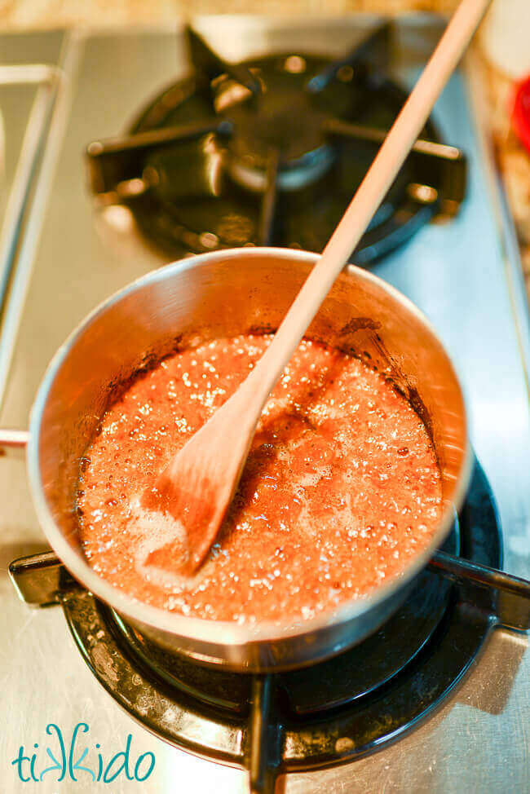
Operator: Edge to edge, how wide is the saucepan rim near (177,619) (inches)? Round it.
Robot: Approximately 6 in.
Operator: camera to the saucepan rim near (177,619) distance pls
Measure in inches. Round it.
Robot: Approximately 14 in.
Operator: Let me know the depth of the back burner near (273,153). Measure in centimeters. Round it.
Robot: Around 53 cm.
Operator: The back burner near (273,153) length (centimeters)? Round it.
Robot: It's 21 cm long.
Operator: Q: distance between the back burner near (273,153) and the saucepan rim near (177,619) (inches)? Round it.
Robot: About 11 in, straight-line.
